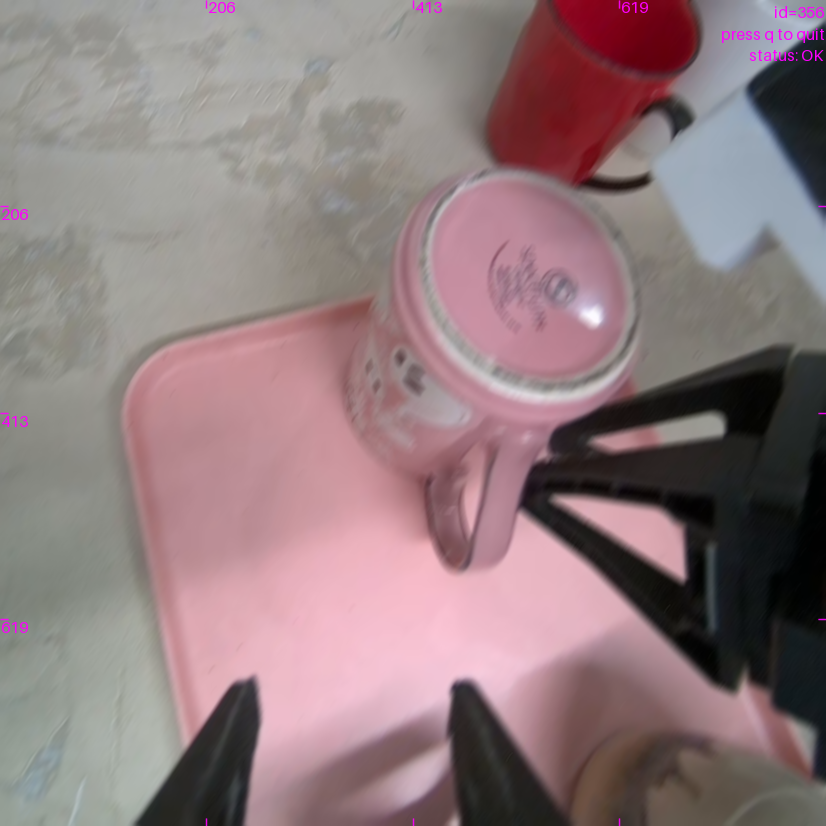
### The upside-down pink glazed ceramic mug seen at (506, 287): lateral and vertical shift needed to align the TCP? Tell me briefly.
Roughly 4.9 cm right and 5.3 cm up.

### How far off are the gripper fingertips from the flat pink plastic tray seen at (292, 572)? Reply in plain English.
Around 13.3 cm to the flat pink plastic tray seen at (292, 572).

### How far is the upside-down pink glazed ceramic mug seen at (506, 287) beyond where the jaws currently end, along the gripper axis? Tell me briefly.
Still 8.0 cm.

